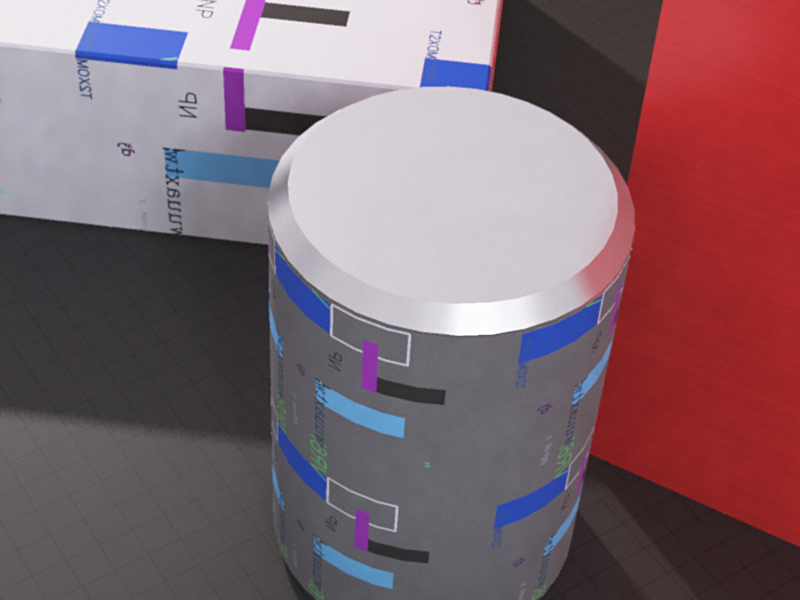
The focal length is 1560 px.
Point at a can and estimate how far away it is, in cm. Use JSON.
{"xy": [438, 343], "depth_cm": 29.1}
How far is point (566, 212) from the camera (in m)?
0.31
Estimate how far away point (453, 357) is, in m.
0.29
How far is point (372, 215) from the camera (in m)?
0.30
